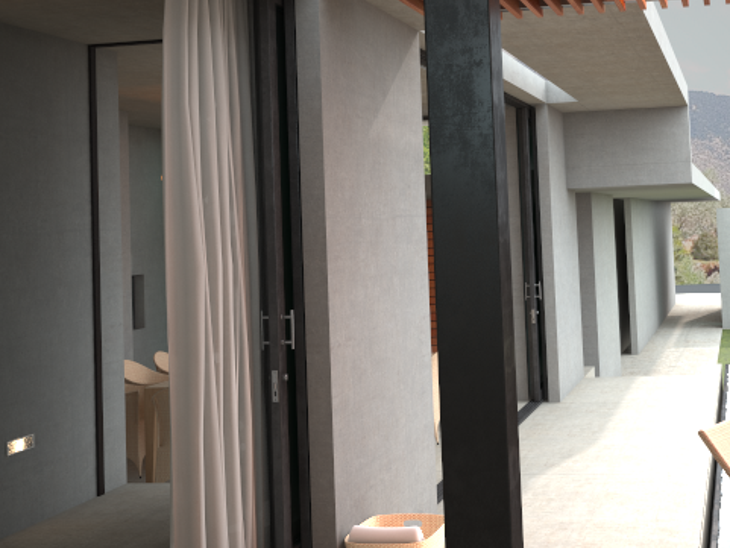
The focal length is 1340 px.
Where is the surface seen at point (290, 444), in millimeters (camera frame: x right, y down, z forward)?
(-361, 832, 6838)

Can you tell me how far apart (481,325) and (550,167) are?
12.4 m

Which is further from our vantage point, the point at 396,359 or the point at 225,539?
the point at 396,359

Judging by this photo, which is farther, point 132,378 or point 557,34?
point 132,378

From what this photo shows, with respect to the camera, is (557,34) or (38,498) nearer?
(38,498)

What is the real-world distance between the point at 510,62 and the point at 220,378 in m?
6.78

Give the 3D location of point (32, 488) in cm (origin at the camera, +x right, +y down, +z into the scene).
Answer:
(-195, 124, 829)

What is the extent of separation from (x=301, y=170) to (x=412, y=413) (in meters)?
2.16

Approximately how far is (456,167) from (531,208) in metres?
12.3

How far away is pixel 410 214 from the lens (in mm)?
8425

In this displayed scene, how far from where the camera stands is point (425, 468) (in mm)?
8618

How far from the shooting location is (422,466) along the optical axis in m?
8.54

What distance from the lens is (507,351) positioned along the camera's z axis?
2.48 metres

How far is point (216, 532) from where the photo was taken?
6.22 m

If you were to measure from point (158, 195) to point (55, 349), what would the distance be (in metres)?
8.00

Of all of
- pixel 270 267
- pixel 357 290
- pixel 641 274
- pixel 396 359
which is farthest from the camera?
pixel 641 274

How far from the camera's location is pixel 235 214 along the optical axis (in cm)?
657

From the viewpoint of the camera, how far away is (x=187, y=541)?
615 centimetres

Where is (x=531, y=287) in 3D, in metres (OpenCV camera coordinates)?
(1.82, 0.15, 14.60)

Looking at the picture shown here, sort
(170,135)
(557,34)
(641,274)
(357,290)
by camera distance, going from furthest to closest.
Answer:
(641,274)
(557,34)
(357,290)
(170,135)

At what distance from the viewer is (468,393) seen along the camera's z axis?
2.47m

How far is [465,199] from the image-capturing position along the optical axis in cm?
245

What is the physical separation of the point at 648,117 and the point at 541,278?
254cm
